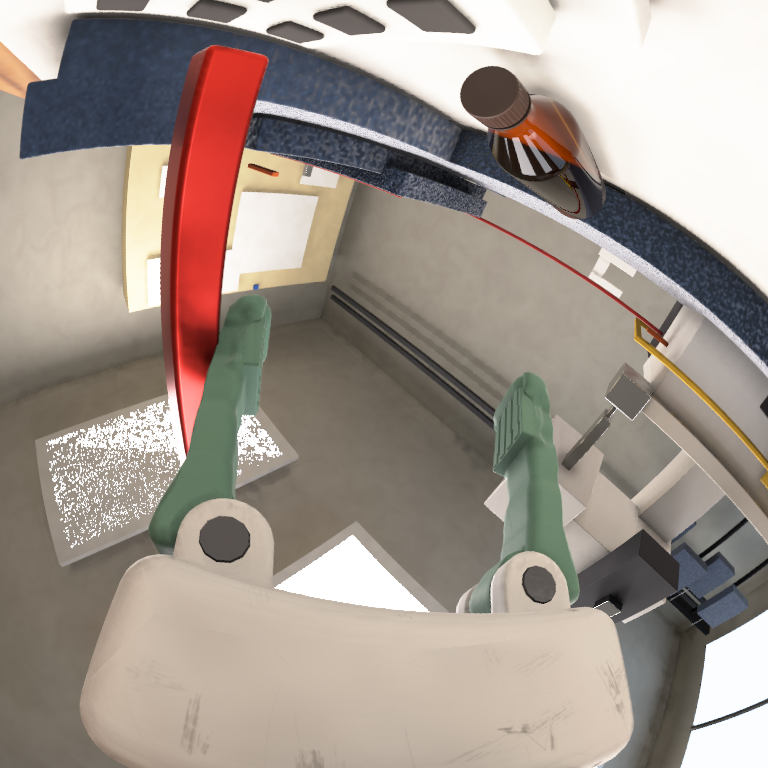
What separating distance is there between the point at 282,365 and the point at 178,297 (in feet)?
17.736

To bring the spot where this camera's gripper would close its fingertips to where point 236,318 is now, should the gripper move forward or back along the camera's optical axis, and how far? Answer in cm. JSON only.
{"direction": "back", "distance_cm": 2.8}

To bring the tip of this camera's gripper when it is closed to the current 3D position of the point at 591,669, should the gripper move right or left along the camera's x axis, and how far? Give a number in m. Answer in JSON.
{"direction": "right", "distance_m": 0.030}

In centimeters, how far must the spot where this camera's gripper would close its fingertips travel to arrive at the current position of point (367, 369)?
577.1

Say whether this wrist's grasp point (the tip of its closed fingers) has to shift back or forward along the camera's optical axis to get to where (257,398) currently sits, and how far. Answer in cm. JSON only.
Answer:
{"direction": "back", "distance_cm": 3.4}

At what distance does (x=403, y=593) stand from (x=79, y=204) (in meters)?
5.422

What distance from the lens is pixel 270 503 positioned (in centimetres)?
339.7

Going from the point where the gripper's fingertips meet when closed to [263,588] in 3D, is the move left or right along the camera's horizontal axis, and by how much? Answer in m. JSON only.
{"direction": "left", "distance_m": 0.020}

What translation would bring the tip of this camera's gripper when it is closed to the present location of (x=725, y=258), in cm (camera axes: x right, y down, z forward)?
(32.2, -11.1, 5.4)

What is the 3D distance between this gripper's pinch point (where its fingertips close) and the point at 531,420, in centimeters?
5.8

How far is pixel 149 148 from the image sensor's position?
2.188 meters

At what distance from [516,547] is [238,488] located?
3.858 metres

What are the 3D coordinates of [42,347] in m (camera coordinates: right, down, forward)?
(-4.477, -0.479, 2.817)

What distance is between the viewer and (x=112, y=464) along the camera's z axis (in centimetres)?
269.6

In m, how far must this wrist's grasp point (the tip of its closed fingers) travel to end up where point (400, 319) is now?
5.389

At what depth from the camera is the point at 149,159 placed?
2268mm

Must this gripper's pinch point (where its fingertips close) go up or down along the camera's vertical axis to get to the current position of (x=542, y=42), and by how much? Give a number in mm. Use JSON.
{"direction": "up", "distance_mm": 70}

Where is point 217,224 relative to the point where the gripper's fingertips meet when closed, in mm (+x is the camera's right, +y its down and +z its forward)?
(-45, -31, -64)

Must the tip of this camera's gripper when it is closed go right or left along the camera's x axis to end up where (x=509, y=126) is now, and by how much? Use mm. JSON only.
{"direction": "right", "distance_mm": 56}

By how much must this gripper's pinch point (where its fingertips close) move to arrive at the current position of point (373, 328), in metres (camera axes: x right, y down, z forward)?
(-0.163, -0.837, 4.990)
